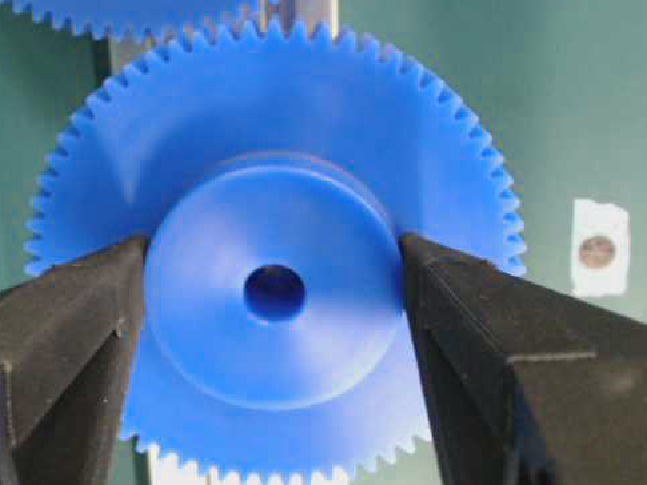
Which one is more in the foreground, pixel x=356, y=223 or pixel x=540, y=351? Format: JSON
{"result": "pixel x=540, y=351"}

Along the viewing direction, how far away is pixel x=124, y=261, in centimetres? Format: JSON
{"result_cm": 14.9}

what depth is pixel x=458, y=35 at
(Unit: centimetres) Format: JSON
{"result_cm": 25.1}

